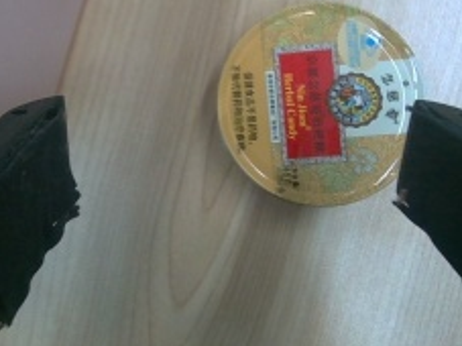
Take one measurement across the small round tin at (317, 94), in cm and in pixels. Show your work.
True size ≈ 6.8 cm
Edge pixels: (286, 198), (344, 5)
Size in the image = √((344 - 286)² + (198 - 5)²) = 202 px
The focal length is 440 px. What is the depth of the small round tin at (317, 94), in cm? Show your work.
Distance = focal length · true size / size in the image = 440 · 6.8 / 202 = 14.8 cm
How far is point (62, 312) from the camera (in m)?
0.180
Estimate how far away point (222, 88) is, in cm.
15.4
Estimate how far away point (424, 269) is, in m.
0.160
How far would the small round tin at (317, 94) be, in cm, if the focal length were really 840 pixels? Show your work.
Distance = focal length · true size / size in the image = 840 · 6.8 / 202 = 28.3 cm
